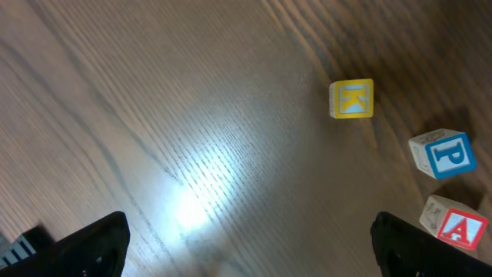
Operator: If a tracker's offset is estimated x minus true x (rightward positive), and it put the estimate on the yellow cube seen at 352,91 when the truth was the blue-faced cube seen at 440,147, is the offset negative or positive?
Robot: Negative
Operator: If a person described the wooden cube seen at 451,220 as being to the left of the yellow cube seen at 352,91 here, did they get it right?
Robot: No
Operator: If the image were cropped to keep only x < width / 2, would the blue-faced cube seen at 440,147 be cut out?
Robot: Yes
